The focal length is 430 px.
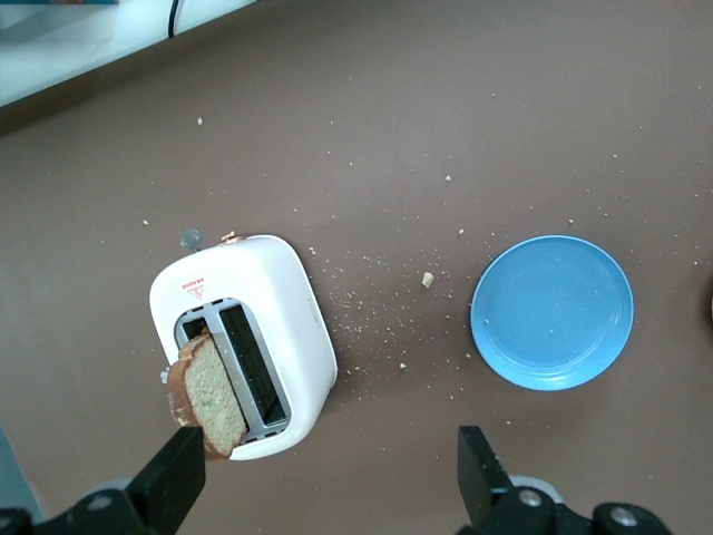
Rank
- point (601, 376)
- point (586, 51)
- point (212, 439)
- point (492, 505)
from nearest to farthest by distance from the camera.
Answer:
point (492, 505) → point (212, 439) → point (586, 51) → point (601, 376)

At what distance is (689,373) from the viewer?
55.2 centimetres

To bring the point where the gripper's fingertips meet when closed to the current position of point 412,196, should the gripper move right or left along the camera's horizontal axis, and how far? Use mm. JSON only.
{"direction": "right", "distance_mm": 77}

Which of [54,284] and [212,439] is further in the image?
[54,284]

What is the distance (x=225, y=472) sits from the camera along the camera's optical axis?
2.066ft

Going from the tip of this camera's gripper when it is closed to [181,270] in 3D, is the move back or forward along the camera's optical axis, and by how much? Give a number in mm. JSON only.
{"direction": "forward", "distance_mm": 257}

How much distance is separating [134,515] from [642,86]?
631 mm

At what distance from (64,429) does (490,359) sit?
63.1 cm

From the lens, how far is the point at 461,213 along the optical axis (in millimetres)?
549

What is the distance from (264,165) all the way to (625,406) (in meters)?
0.570

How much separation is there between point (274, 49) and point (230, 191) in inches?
7.37

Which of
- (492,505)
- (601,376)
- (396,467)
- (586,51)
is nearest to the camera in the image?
(492,505)

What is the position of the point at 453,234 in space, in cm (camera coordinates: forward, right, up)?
(55.3, 12.0, 4.8)

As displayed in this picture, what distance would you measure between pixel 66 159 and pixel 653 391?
0.844 m

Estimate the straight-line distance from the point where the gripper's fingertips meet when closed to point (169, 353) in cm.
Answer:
32.8

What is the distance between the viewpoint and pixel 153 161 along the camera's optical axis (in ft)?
1.882

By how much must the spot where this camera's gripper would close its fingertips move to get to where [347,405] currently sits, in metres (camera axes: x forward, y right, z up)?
(0.434, -0.008, -0.122)

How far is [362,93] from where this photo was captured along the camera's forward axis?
21.23 inches

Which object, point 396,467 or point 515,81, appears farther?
point 396,467

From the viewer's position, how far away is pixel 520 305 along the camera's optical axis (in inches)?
21.72

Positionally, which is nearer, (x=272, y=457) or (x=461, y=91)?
(x=461, y=91)

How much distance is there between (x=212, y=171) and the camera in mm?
568

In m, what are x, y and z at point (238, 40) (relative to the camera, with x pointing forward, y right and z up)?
(0.543, -0.154, 0.294)

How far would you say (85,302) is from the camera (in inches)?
24.06

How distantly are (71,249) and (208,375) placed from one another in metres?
0.351

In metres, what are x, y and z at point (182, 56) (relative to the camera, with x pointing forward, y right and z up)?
(0.551, -0.230, 0.278)

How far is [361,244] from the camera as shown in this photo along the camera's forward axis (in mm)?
565
